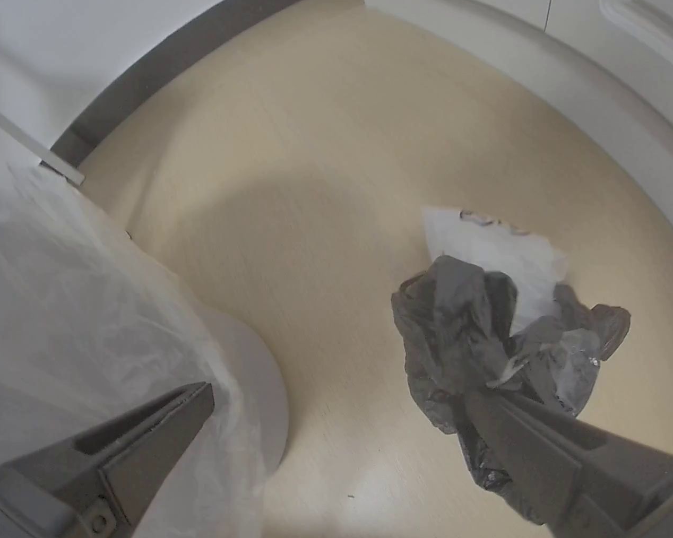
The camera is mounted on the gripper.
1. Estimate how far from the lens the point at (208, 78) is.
About 456mm.
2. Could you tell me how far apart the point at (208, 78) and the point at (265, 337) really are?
About 534mm.
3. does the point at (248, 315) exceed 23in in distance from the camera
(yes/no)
No.
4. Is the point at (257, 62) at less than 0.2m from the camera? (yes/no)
No.
